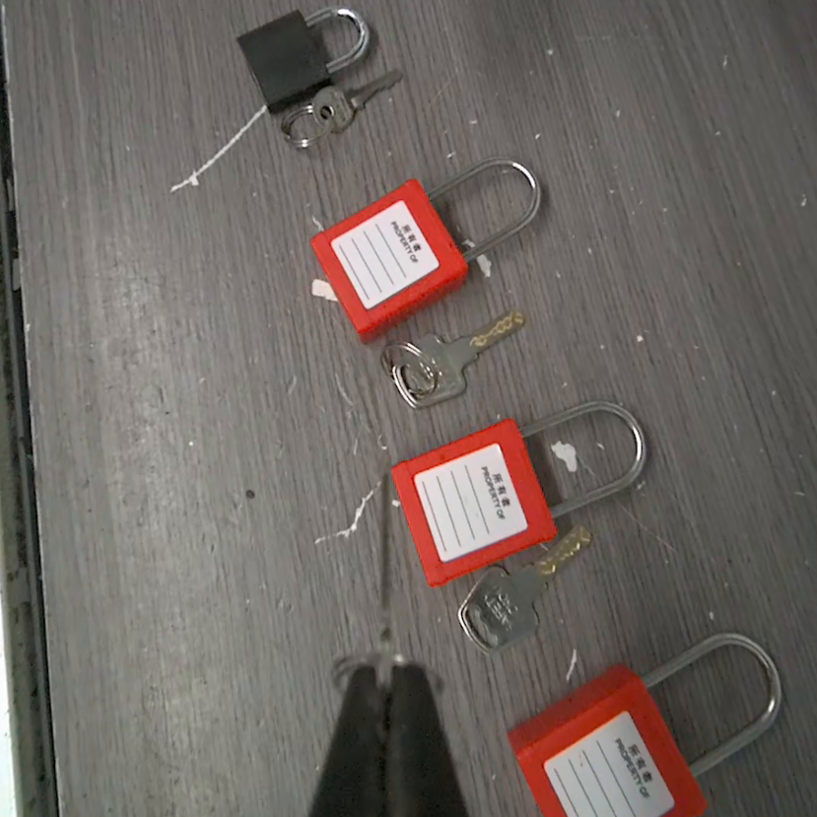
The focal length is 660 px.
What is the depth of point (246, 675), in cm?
22.7
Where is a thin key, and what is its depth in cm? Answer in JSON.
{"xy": [426, 365], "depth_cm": 24.6}
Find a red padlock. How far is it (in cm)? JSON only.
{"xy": [610, 775], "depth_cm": 20.0}
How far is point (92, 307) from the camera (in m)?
0.257
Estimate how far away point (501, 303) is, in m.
0.252
